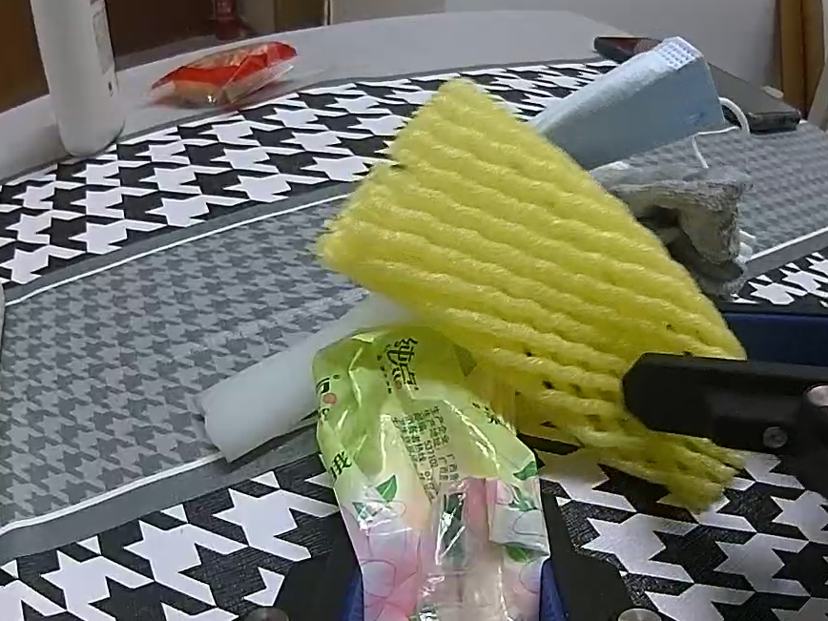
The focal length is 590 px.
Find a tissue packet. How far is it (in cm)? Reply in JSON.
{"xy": [438, 494], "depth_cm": 10.4}
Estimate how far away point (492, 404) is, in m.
0.123
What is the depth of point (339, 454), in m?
0.107
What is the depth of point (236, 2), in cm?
287.3
